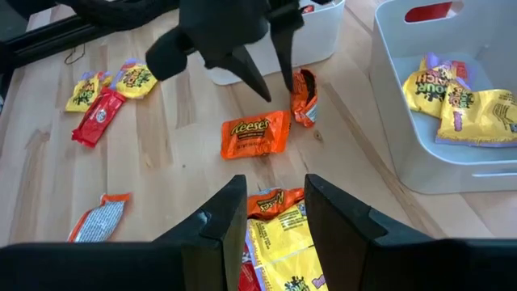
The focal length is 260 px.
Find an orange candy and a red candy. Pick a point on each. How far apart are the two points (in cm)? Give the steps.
Orange candy: at (255, 134), depth ≈ 29.7 cm
Red candy: at (101, 112), depth ≈ 36.1 cm
Difference in the image plane ≈ 21.5 cm
Depth difference = 36.1 - 29.7 = 6.4 cm
Total distance = √(difference in the image plane² + depth difference²) = √(21.5² + 6.4²) = 22.4 cm
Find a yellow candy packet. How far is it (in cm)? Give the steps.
Position in the image: (478, 124)
Edges: (475, 146), (480, 91)
Span in pixels = √((480 - 475)² + (146 - 91)²) = 55 px
Actual span ≈ 5.4 cm
Depth = focal length × actual span / span in pixels = 260 × 5.4 / 55 = 25.5 cm
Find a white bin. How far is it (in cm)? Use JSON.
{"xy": [471, 37], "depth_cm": 30.2}
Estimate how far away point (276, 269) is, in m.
0.217
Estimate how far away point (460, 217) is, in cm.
23.4
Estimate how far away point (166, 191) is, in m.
0.303
